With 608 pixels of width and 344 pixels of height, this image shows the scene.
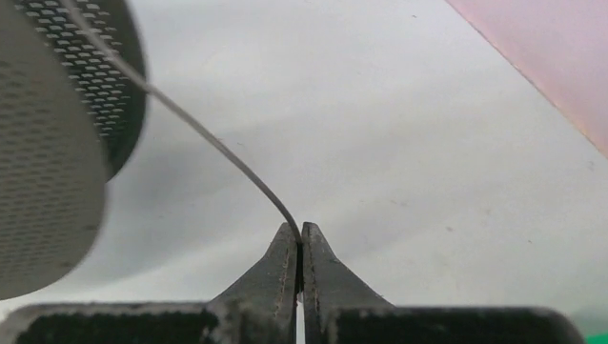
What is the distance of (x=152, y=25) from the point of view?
0.490 meters

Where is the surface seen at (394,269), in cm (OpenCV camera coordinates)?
(7.7, 8.4, 35.0)

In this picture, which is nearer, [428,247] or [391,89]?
[428,247]

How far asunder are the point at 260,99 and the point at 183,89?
0.082 meters

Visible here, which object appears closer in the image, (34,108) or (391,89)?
(34,108)

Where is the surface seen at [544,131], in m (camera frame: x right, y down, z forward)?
(0.287, -0.049, 0.488)

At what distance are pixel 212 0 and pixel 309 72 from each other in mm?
174

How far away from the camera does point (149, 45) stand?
46.9cm

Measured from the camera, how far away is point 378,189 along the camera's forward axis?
15.72 inches

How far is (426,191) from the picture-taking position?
40.7 cm

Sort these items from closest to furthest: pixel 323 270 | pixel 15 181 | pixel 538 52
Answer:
1. pixel 323 270
2. pixel 15 181
3. pixel 538 52

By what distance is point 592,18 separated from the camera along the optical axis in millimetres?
466

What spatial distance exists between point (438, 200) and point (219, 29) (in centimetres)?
32.8

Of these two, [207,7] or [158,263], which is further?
[207,7]

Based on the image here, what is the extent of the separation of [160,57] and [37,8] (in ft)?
0.998

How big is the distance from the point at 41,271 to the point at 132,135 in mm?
77

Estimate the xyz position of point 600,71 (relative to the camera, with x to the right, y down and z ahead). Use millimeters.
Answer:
(341, -115, 472)

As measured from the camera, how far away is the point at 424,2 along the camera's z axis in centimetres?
62.0

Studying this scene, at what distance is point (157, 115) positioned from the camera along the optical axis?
1.346 feet

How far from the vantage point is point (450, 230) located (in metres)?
0.384

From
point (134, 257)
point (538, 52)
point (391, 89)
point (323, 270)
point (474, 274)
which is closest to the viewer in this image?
point (323, 270)

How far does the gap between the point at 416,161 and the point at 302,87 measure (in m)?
0.152

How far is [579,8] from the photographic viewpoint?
47.6cm
